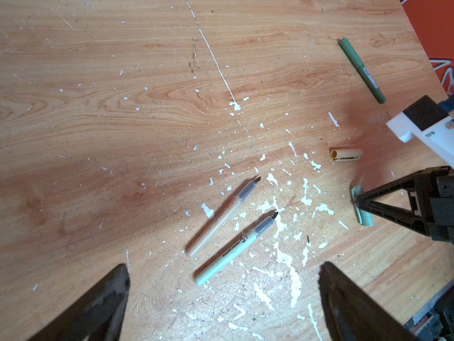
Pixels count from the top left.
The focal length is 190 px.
Pulled directly away from the camera, would the beige pen at (233, 204) lead the way ahead of the dark green pen at (346, 46)? Return JSON.

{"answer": "no"}

From the camera's view, is the claim 'the dark green pen at (346, 46) is not right of the slim pale mint-green pen at (248, 238)' mistaken? Return JSON.

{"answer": "yes"}

Facing the lens head-on, would the dark green pen at (346, 46) be off to your right or left? Return JSON.

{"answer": "left"}

